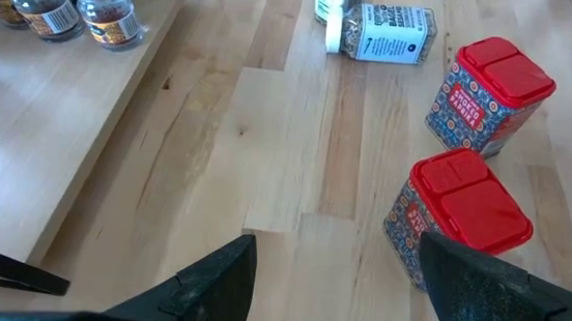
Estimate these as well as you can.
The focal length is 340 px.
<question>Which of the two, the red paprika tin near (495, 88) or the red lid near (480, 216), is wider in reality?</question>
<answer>The red paprika tin</answer>
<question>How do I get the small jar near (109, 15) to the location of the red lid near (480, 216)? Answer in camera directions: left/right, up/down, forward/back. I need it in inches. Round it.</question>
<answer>Right by 10 in, then down by 6 in, then back by 3 in</answer>
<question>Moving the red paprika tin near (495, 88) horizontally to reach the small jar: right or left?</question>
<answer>Left</answer>
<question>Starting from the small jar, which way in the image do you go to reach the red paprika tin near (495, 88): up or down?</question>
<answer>Down</answer>
